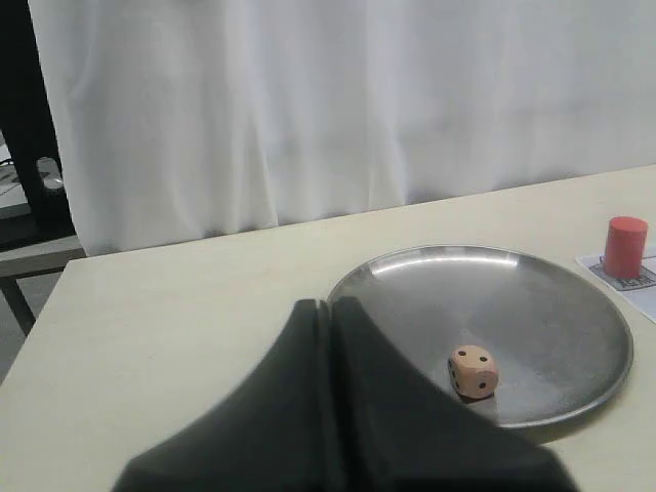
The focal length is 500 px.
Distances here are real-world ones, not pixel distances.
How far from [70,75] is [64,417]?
373mm

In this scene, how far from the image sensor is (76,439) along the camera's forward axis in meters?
0.382

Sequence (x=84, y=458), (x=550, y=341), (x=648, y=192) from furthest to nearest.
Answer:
(x=648, y=192) → (x=550, y=341) → (x=84, y=458)

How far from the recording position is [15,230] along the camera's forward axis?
0.773 m

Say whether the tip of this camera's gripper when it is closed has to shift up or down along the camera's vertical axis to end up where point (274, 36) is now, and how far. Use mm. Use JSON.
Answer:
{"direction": "up", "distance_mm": 252}

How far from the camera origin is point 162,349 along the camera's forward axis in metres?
0.471

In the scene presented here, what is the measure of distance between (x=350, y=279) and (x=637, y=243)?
11.11 inches

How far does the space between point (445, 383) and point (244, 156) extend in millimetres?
384

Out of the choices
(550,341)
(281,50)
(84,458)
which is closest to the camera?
(84,458)

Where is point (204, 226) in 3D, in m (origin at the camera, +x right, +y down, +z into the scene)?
(-0.165, 0.004, 0.683)

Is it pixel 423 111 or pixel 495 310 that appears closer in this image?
pixel 495 310

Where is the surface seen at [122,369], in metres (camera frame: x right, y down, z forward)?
(-0.180, 0.129, 0.450)

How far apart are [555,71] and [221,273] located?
0.513 meters

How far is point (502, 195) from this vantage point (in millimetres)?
730

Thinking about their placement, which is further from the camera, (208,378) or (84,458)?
(208,378)

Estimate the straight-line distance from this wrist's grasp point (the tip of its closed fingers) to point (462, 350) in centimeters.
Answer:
29.2

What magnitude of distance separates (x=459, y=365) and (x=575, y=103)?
1.652ft

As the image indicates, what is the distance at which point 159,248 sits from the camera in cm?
67.0

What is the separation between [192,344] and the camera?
1.548 ft

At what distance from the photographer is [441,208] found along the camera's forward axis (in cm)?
70.6

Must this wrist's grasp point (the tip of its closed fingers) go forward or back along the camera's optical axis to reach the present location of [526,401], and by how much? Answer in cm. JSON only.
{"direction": "forward", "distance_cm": 24.9}

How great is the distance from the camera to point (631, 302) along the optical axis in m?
0.478

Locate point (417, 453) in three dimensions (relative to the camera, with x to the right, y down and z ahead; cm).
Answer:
(1.0, 2.6, 5.7)

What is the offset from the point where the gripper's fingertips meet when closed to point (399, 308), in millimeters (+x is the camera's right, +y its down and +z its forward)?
(68, 49, 361)

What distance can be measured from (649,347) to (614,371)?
0.067 metres

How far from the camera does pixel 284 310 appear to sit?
51.2cm

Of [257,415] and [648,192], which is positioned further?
[648,192]
